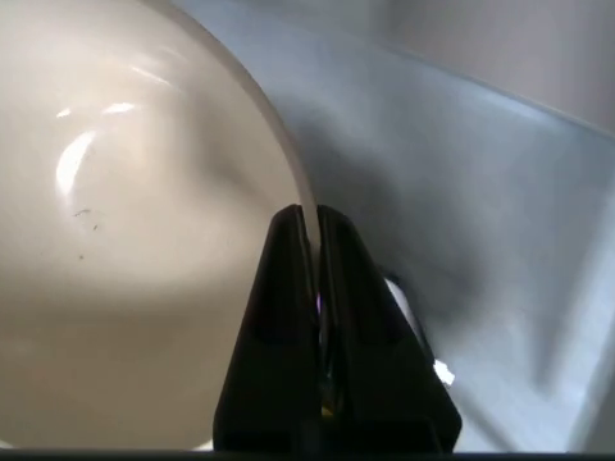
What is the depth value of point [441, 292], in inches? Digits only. 25.6
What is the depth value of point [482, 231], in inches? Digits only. 24.4
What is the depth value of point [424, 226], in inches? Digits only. 25.1
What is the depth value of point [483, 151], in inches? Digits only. 23.9
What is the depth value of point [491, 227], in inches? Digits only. 24.2
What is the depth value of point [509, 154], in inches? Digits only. 23.6
